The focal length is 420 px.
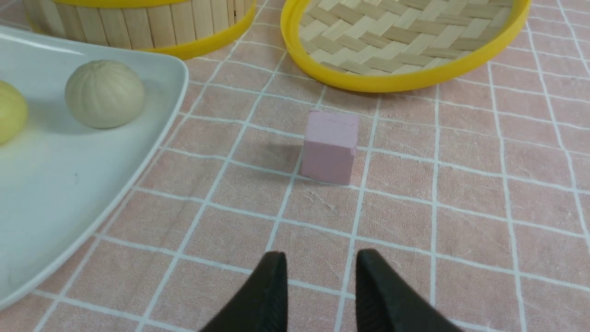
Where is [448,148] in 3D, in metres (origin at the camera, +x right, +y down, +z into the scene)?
(0.108, -0.019, 0.314)

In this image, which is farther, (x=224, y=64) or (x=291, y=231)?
(x=224, y=64)

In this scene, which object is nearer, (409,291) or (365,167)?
(409,291)

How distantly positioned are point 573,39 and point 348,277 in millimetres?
392

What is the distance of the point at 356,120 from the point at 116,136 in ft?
0.56

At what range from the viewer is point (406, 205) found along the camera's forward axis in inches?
10.75

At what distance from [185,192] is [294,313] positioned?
0.11m

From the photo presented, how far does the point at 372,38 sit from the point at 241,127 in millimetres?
164

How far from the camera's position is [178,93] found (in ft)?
1.02

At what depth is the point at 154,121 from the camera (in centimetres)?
30.9

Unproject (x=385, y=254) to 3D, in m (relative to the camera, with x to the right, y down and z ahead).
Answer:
(0.048, 0.048, 0.246)

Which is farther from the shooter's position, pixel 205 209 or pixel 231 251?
pixel 205 209

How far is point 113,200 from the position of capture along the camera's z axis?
23.8 cm

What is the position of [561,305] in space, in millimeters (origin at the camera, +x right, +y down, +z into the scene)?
(140, 72, 229)

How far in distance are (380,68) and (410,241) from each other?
0.558 ft

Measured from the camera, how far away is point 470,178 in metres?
0.29

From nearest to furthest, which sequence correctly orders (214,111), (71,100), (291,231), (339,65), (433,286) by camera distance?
(433,286), (291,231), (71,100), (214,111), (339,65)

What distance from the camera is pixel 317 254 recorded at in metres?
0.24

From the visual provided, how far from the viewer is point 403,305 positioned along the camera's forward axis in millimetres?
85

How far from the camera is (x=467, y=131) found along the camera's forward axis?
0.33 metres

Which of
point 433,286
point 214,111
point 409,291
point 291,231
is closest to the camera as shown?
point 409,291

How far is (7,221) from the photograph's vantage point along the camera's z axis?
0.800 ft

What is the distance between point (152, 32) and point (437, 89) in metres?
0.25
